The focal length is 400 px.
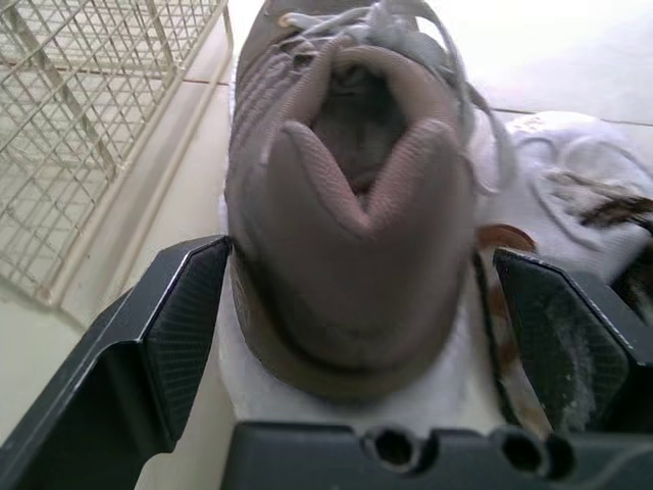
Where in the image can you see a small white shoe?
(551, 174)

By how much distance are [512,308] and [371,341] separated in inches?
1.33

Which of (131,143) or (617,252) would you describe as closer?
(617,252)

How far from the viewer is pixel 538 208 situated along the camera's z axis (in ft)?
0.536

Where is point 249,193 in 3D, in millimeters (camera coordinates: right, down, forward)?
(-18, -11, 89)

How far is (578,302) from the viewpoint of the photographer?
0.069 m

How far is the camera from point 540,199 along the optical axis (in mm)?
165

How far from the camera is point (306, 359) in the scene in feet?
0.280

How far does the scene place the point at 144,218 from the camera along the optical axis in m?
0.188

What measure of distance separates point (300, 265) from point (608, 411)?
0.056 m

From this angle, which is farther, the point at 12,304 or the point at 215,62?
the point at 215,62

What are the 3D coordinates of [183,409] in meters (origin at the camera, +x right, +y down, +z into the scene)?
(-0.026, 0.029, 0.071)

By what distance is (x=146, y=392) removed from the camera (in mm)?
63

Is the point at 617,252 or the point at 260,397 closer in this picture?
the point at 260,397

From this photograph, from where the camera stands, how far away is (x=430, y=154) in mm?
70

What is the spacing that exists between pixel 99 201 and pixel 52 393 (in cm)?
16.4

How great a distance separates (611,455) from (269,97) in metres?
0.104

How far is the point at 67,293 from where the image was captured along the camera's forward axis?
16.5 centimetres
